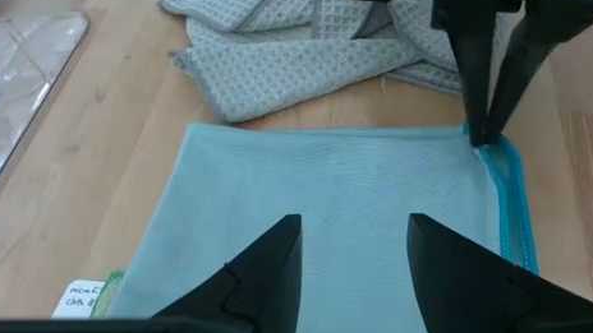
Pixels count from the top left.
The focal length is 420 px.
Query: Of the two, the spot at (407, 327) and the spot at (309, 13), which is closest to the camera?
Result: spot at (407, 327)
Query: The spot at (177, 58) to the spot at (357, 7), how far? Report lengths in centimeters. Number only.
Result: 13.3
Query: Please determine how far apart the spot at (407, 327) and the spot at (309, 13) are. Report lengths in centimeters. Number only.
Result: 22.1
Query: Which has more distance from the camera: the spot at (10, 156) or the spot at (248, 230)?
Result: spot at (10, 156)
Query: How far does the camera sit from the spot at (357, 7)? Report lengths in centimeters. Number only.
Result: 29.0
